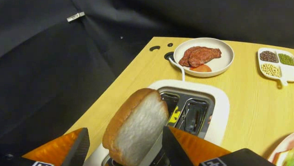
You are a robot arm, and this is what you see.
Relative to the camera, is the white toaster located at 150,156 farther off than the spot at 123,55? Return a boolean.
false
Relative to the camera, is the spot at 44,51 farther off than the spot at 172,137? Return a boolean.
true
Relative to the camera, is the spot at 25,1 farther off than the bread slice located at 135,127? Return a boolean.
true
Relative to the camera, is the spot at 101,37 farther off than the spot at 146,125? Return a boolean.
true
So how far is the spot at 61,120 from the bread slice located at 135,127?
31.6 inches
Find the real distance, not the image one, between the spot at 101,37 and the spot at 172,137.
31.8 inches
